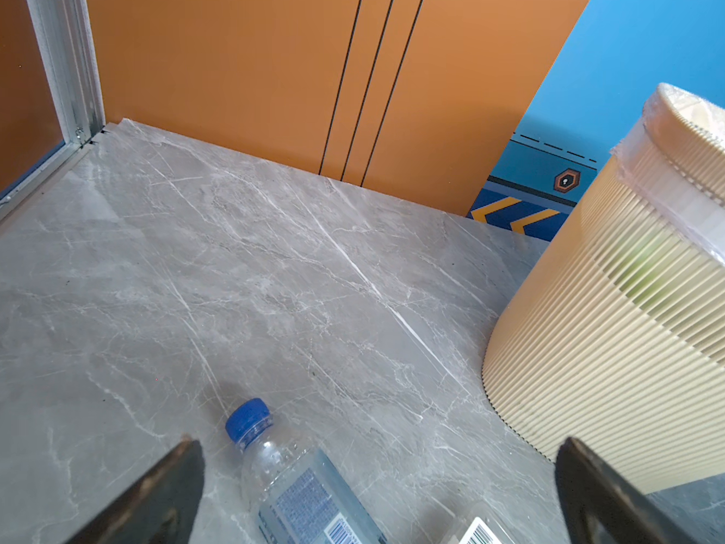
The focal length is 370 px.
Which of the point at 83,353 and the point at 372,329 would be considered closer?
the point at 83,353

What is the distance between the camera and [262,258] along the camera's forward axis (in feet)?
1.471

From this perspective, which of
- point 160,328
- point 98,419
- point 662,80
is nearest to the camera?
point 98,419

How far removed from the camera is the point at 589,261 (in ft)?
0.938

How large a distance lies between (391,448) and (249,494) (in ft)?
0.444

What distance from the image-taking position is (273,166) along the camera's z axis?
571 mm

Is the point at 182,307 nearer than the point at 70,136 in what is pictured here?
Yes

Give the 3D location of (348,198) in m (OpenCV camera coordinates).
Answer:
(-0.021, -0.110, 0.577)

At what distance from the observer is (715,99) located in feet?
1.673

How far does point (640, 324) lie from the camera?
258 mm

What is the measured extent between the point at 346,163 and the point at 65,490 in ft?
1.581

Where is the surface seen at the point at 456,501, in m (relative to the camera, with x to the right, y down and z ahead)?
(0.085, 0.192, 0.334)

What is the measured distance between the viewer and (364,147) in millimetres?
574

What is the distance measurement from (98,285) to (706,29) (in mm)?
784

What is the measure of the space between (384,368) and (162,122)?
1.548ft

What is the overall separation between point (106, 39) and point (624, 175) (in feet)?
2.014

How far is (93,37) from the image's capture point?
0.479 m

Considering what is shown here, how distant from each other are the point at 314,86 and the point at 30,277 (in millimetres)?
381

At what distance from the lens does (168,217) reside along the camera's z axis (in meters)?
0.446

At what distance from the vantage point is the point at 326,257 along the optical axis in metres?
0.479

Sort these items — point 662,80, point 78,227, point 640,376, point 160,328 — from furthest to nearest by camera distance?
point 662,80 > point 78,227 > point 160,328 > point 640,376

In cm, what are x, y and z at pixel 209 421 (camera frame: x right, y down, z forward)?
(-12.8, 11.6, 32.1)

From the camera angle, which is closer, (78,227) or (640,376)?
(640,376)
